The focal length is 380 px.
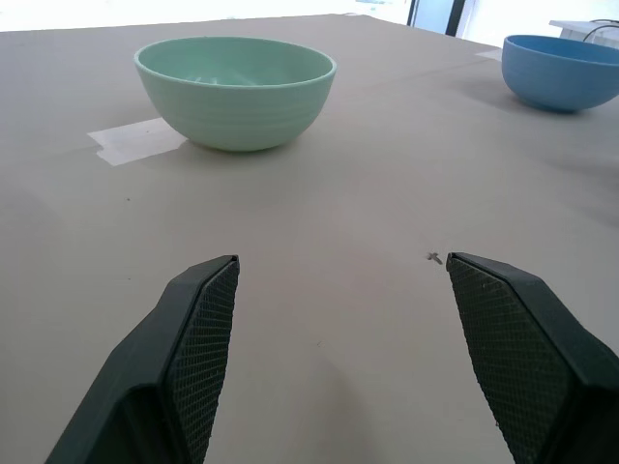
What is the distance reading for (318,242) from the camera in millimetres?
203

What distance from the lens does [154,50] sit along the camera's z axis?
0.278 meters

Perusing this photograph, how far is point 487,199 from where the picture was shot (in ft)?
0.842

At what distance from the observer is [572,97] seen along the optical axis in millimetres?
391

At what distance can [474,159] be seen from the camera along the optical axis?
1.020 ft

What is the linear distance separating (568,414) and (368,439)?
7.7 centimetres

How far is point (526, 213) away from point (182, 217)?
0.216 m

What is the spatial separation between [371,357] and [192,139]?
0.635ft

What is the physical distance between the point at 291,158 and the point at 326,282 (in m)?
0.127

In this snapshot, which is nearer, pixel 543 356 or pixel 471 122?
pixel 543 356

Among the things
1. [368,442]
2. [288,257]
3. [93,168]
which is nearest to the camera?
[368,442]

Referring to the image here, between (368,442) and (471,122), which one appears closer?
(368,442)

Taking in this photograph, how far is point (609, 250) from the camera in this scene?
224 mm

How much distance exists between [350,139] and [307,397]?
231 millimetres

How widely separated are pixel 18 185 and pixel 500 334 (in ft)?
0.891

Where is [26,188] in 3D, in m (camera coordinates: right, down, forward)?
(-0.172, -0.027, 0.228)

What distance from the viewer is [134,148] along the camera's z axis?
0.278 m

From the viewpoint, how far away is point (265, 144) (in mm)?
261

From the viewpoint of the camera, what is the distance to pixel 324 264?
0.189m

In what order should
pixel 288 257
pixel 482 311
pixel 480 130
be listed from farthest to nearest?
1. pixel 480 130
2. pixel 288 257
3. pixel 482 311

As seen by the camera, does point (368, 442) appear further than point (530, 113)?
No

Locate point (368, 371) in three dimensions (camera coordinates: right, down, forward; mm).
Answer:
(22, 52, 144)

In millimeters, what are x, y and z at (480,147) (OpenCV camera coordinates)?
(149, -76, 331)
